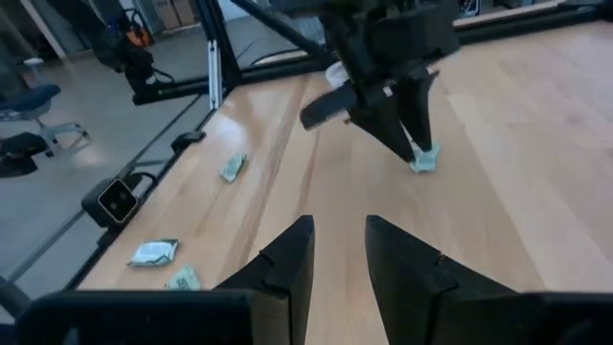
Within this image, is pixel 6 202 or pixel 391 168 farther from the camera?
pixel 6 202

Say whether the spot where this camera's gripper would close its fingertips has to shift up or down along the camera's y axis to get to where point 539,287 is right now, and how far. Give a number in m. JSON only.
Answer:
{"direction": "down", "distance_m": 0.061}

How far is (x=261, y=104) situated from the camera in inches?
23.22

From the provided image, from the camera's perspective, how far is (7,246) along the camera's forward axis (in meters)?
1.94

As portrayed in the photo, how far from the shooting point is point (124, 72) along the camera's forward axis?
2.288 ft

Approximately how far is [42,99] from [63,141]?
623 millimetres

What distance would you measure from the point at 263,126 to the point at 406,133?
0.867 feet

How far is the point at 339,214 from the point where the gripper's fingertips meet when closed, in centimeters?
21.0

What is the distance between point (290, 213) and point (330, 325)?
0.429ft

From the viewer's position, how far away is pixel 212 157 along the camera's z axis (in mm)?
471

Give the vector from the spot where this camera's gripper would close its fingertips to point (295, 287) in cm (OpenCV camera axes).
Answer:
(-1.3, 0.4, -4.7)

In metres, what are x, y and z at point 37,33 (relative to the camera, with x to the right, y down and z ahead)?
(-4.038, -2.114, 4.602)

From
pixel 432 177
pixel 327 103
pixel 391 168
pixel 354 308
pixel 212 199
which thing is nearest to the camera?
pixel 354 308

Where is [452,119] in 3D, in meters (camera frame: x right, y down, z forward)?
(0.192, -0.073, 0.408)

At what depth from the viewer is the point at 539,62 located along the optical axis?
480mm

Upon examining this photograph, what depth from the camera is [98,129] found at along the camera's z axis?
335.9 cm

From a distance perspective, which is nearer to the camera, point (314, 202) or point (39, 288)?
point (314, 202)

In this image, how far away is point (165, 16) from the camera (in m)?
5.04

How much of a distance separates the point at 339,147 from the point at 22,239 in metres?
2.48

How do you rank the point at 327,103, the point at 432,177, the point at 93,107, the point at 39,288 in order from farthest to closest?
the point at 93,107, the point at 39,288, the point at 432,177, the point at 327,103

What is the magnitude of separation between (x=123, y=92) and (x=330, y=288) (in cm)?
499.5

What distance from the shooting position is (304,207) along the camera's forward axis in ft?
1.10

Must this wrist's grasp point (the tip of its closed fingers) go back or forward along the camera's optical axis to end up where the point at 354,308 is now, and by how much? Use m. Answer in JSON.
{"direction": "forward", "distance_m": 0.126}

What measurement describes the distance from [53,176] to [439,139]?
3.27 meters

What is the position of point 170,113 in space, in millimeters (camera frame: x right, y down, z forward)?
(-1443, -642, 3262)

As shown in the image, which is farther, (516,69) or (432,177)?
(516,69)

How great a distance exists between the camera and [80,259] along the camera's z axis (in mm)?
1674
